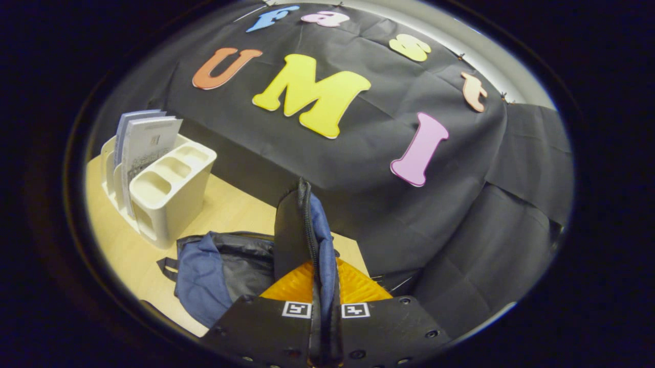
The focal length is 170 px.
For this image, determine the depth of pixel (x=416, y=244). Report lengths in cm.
Approximately 65.3 centimetres
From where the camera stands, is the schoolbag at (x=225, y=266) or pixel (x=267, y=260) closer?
The schoolbag at (x=225, y=266)
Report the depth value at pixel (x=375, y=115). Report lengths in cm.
Approximately 49.8 centimetres
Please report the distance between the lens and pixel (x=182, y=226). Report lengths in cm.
Approximately 28.9 centimetres
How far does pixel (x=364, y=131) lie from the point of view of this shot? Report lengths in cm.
Approximately 51.9 centimetres
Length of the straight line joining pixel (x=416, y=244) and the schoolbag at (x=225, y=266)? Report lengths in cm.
Approximately 73.4 centimetres
